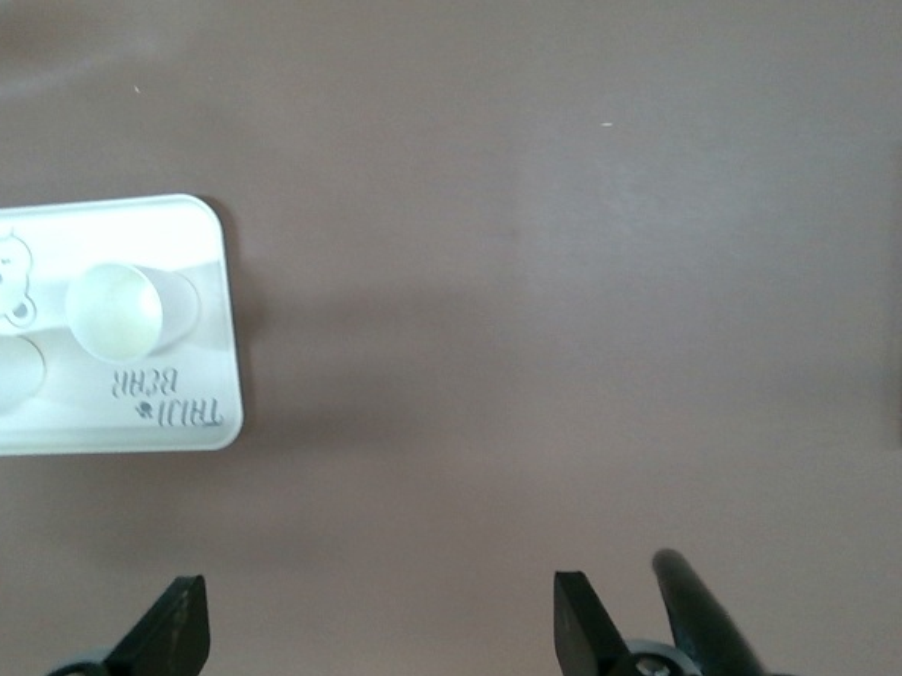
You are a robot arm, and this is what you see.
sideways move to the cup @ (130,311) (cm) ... left by 20.2
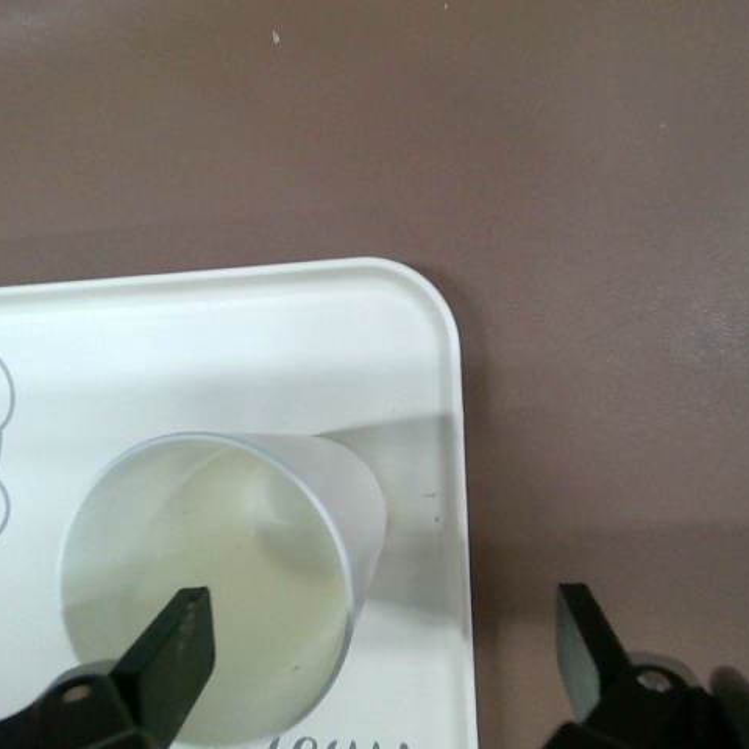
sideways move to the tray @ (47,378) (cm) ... left by 14.1
